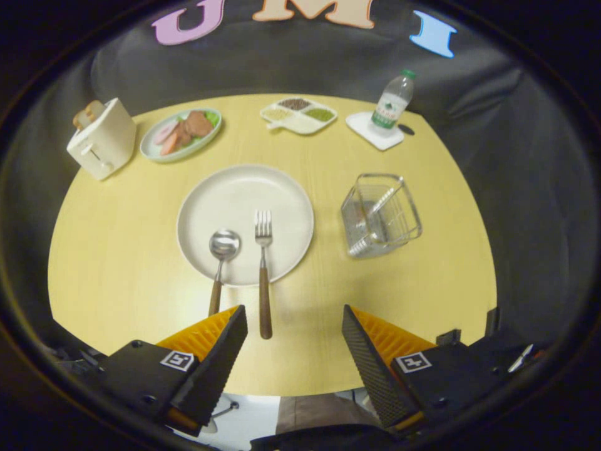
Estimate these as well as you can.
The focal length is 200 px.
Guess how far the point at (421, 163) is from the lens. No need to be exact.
0.41 m
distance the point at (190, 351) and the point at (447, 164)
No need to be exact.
0.64 m
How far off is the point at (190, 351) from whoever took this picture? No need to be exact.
0.07 m
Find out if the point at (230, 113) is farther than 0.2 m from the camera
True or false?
True
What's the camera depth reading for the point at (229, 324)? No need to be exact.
0.10 m
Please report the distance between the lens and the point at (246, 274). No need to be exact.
0.25 m
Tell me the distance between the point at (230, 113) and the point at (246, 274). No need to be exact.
0.45 m
